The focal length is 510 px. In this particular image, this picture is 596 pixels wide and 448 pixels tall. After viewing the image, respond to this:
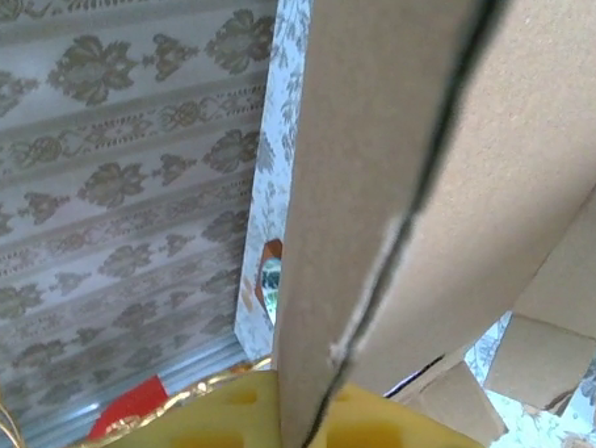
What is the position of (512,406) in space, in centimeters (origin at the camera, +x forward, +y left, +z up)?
(35.3, -14.4, -12.2)

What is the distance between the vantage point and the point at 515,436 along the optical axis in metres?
0.361

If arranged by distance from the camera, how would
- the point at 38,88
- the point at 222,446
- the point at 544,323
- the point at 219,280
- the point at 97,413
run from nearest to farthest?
the point at 222,446 → the point at 544,323 → the point at 38,88 → the point at 219,280 → the point at 97,413

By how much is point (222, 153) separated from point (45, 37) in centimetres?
23.7

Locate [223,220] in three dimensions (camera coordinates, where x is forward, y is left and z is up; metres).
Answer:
(0.672, 0.098, 0.006)

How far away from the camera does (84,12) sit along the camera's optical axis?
1.204 ft

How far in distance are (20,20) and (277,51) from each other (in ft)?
0.693

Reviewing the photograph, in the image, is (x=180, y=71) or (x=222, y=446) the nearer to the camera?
(x=222, y=446)

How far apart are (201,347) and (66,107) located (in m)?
0.614

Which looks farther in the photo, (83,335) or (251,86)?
(83,335)

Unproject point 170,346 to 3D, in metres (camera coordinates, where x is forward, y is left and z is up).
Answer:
(0.875, 0.219, -0.207)

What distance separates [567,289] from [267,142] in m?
0.348

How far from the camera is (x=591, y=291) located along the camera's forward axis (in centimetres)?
25.6

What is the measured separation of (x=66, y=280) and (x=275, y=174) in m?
0.280

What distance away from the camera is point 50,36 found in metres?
0.368

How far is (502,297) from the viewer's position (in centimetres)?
26.2

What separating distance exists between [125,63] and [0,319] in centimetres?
35.9

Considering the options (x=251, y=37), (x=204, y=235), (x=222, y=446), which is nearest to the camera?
(x=222, y=446)

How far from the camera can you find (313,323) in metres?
0.070

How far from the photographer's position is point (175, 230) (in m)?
0.633

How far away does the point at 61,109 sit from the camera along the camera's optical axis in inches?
16.51

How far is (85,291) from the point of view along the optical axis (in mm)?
632

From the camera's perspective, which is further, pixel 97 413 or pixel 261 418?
pixel 97 413
